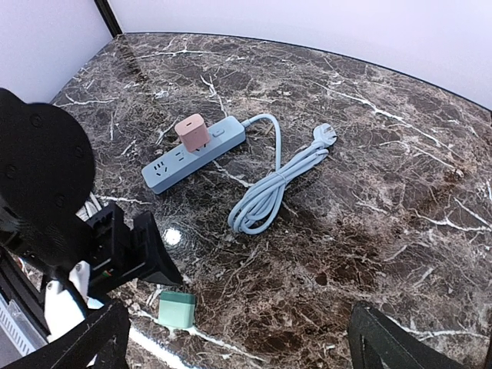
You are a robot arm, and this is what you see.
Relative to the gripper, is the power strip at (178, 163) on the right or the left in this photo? left
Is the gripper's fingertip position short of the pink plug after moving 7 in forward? yes
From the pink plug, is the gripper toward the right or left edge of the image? right
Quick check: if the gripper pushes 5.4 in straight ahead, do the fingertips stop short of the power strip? yes
